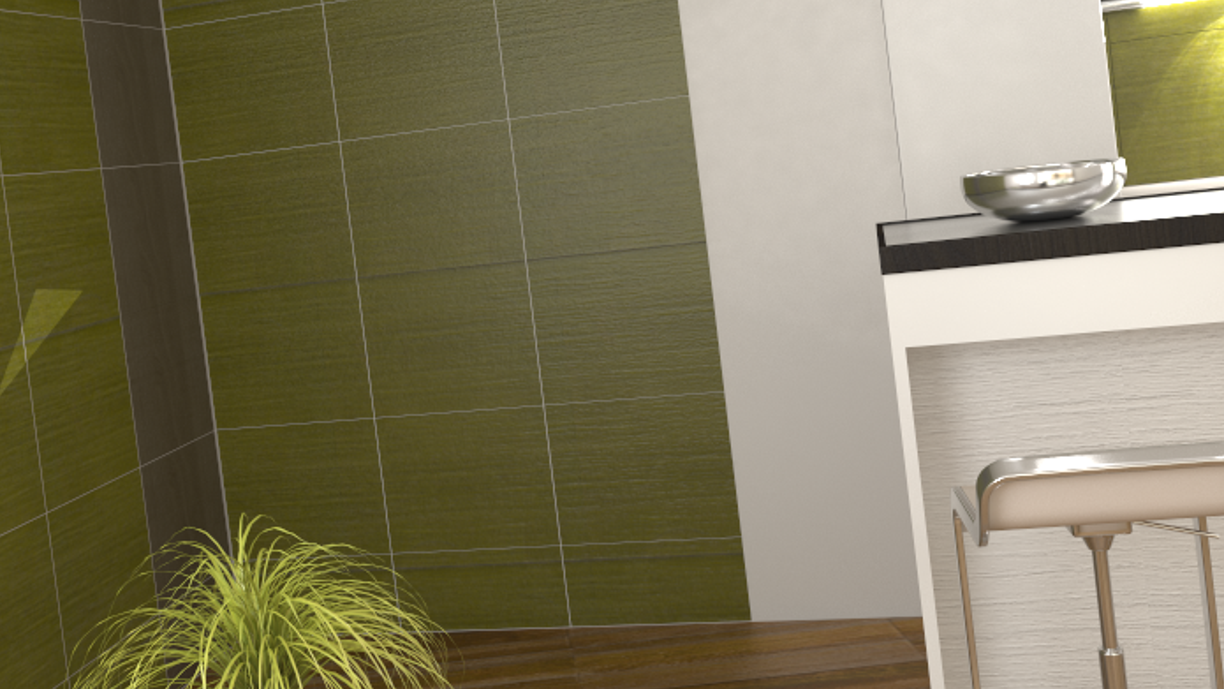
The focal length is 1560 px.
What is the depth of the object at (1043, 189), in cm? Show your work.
Endpoints: (964, 198), (1124, 180)
Actual size ~ 32.8 cm
Size in the image = sqrt((1124 - 964)**2 + (198 - 180)**2) = 161 px
Depth = focal length * actual size / size in the image = 1560 * 32.8 / 161 = 317.8 cm
